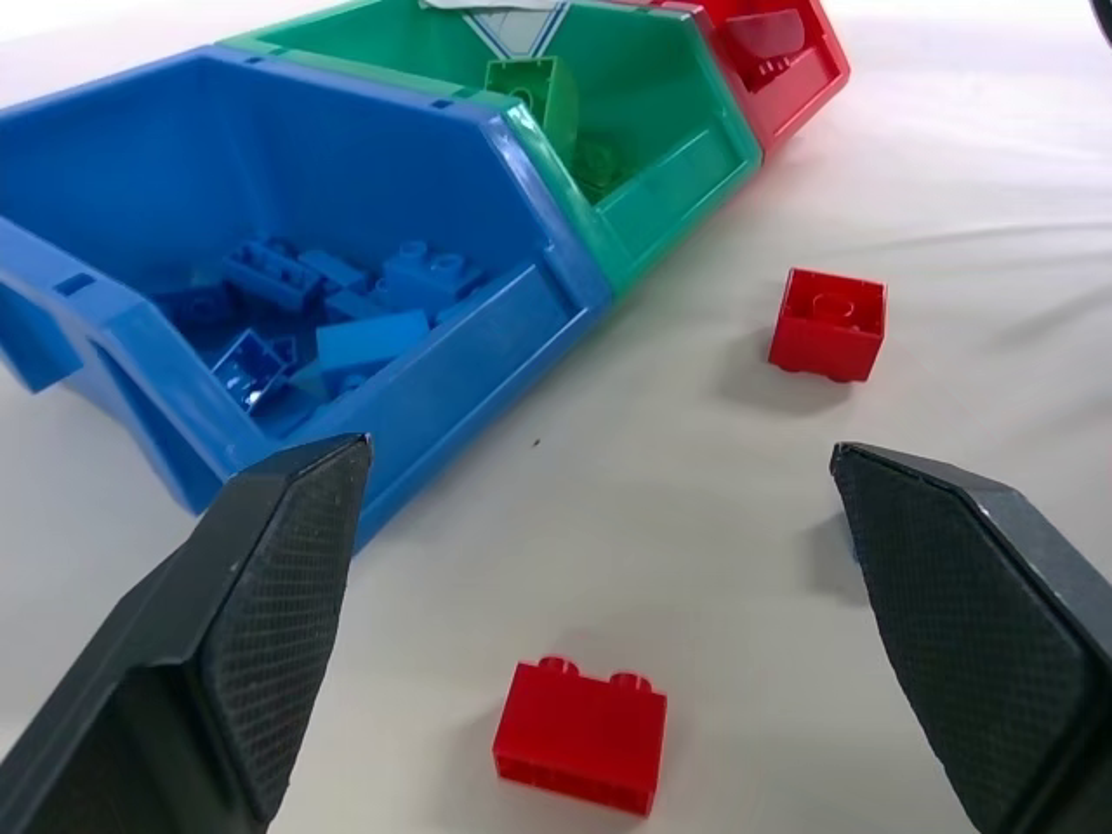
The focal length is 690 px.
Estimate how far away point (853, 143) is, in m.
0.364
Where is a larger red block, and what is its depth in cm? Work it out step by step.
Pixel: (829, 322)
Edges: (778, 315), (883, 337)
Size in the image = √((883 - 778)² + (337 - 315)²) = 107 px
Actual size ≈ 3.3 cm
Depth = focal length × actual size / size in the image = 690 × 3.3 / 107 = 21.3 cm
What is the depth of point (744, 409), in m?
0.222
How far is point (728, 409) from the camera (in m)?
0.222
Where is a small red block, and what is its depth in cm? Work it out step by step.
Pixel: (579, 732)
Edges: (502, 708), (663, 752)
Size in the image = √((663 - 502)² + (752 - 708)²) = 167 px
Actual size ≈ 3.3 cm
Depth = focal length × actual size / size in the image = 690 × 3.3 / 167 = 13.6 cm
